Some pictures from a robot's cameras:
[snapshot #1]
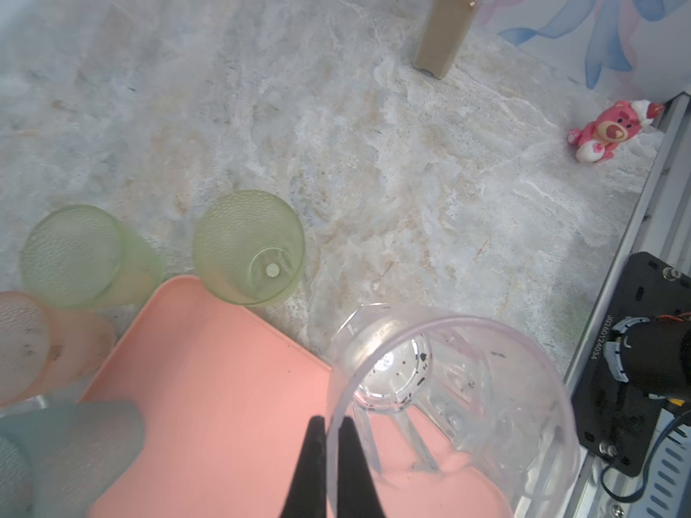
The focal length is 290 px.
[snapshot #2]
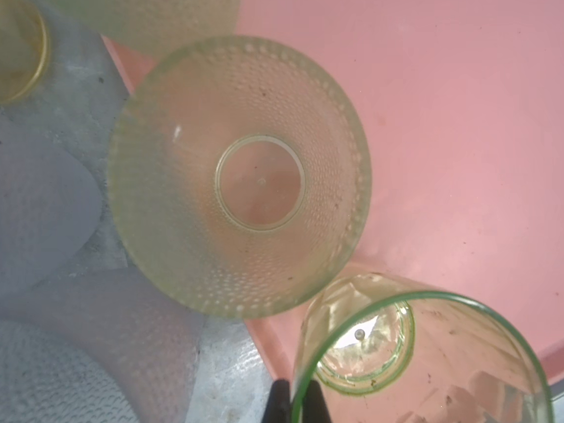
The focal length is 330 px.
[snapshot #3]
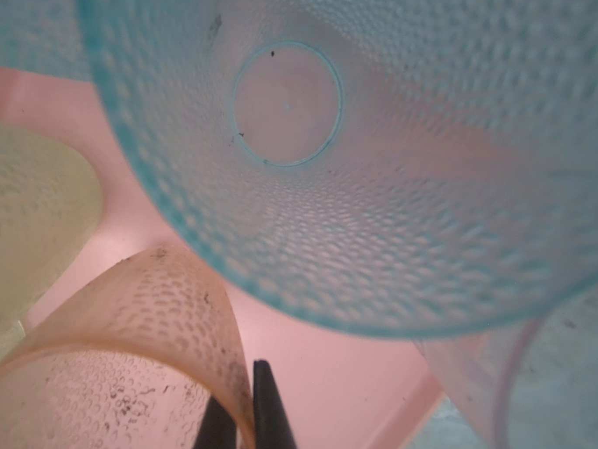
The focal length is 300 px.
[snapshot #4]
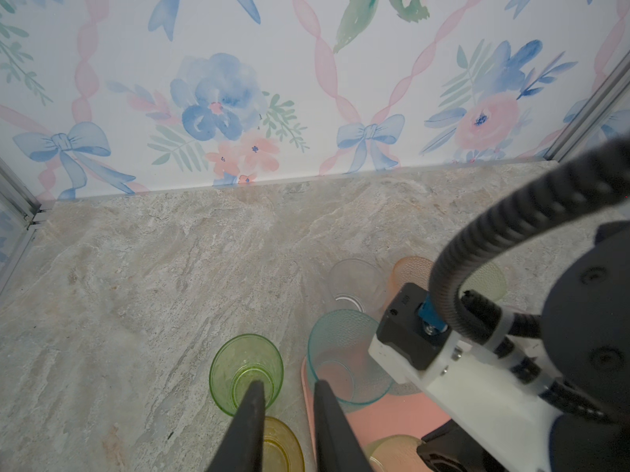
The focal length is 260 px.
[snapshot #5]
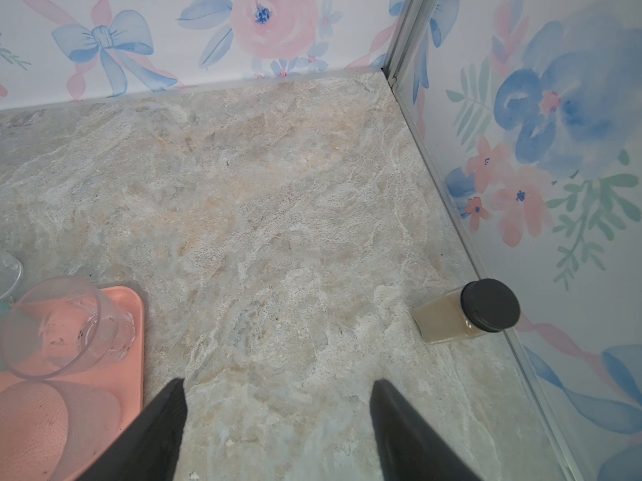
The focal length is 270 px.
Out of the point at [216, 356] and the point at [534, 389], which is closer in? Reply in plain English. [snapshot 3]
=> Of the point at [216, 356] and the point at [534, 389], the shallower in depth is the point at [216, 356].
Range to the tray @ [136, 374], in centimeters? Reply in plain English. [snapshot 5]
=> Measured from the camera, the tray @ [136, 374] is 27.4 centimeters away.
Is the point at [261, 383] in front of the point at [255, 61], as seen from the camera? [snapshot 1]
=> yes
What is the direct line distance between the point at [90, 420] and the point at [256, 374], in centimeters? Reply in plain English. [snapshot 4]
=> Taking depth into account, the point at [90, 420] and the point at [256, 374] are 19.2 centimeters apart.
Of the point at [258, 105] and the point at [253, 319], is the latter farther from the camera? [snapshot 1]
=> no
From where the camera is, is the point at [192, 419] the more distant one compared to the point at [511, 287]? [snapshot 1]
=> no
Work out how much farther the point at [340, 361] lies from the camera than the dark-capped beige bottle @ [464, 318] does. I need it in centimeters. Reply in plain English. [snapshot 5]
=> Seen from the camera, the point at [340, 361] lies further off than the dark-capped beige bottle @ [464, 318] by about 5.2 centimeters.
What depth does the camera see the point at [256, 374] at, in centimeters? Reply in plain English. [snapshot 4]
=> Measured from the camera, the point at [256, 374] is 32.8 centimeters away.
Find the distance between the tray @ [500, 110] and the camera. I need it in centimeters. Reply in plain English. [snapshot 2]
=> The tray @ [500, 110] has a depth from the camera of 16.7 centimeters.
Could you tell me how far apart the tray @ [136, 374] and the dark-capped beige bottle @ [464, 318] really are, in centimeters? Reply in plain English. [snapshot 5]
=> The 3D distance between the tray @ [136, 374] and the dark-capped beige bottle @ [464, 318] comes to 34.1 centimeters.
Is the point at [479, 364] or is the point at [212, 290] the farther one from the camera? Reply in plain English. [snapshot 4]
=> When the point at [479, 364] and the point at [212, 290] are compared by camera distance, the farther is the point at [212, 290].
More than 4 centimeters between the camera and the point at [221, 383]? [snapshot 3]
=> yes
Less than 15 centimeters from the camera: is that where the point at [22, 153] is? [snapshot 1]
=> no
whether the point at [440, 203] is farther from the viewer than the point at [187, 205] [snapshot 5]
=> yes
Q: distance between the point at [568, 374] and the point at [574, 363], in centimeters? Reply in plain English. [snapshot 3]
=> The straight-line distance between the point at [568, 374] and the point at [574, 363] is 0.5 centimeters.
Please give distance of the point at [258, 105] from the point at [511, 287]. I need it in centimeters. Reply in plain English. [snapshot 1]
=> In the real scene, the point at [258, 105] and the point at [511, 287] are separated by 33.4 centimeters, point to point.
